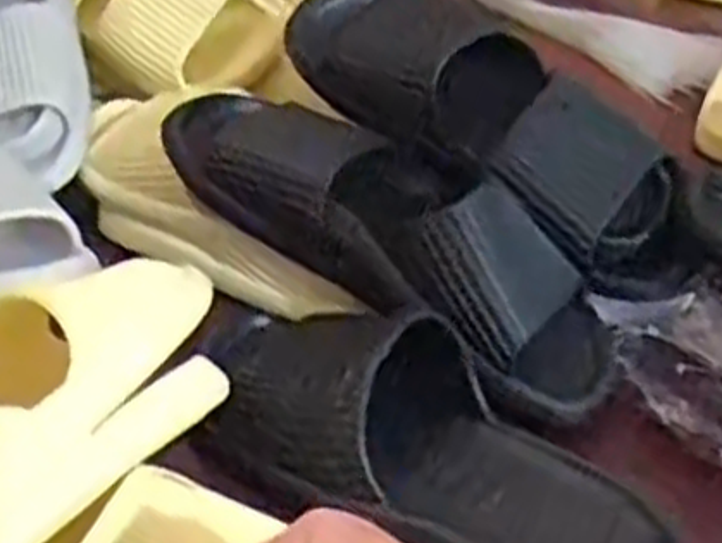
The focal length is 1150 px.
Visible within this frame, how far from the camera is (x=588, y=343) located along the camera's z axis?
63.8 cm

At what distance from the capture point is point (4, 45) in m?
0.791

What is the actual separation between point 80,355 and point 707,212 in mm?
347

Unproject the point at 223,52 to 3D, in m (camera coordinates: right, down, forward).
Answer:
(-0.099, -0.158, 0.832)

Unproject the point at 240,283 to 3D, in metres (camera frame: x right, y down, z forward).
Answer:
(-0.073, 0.007, 0.706)

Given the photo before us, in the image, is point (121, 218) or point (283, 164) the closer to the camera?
point (283, 164)

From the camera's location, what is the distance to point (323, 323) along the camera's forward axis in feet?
2.094

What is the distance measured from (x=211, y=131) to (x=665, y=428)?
307 mm

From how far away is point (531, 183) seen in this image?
65.3 centimetres

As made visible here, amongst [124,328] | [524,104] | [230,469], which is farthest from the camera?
[524,104]

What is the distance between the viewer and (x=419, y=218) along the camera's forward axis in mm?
606

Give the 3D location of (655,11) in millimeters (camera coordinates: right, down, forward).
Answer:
(287, -254, 1103)

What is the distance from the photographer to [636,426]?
0.594m

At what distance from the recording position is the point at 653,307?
25.63 inches

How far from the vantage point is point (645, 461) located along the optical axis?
57.6 centimetres

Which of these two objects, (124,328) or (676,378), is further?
(676,378)

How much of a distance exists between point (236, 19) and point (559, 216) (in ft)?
1.003

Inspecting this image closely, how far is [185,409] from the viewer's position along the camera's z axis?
1.665ft

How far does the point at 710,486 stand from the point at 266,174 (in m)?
0.297

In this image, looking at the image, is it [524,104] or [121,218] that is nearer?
[524,104]

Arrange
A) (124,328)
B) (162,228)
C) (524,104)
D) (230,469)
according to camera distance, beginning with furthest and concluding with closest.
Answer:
(162,228) > (524,104) > (230,469) > (124,328)

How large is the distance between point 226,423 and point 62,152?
26.7cm

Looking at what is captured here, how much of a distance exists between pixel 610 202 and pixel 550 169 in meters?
0.039
